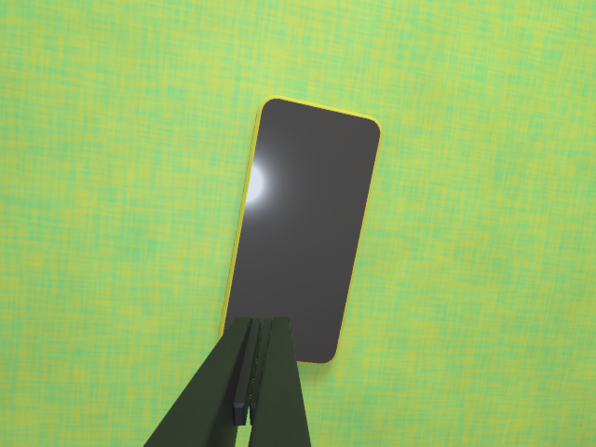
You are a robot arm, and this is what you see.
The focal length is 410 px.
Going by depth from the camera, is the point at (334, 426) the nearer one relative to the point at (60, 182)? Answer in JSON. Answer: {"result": false}
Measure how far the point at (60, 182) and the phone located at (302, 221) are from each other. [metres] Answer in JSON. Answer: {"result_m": 0.124}
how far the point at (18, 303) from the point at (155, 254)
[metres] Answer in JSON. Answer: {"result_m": 0.072}
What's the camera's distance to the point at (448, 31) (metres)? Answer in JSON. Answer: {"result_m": 0.229}
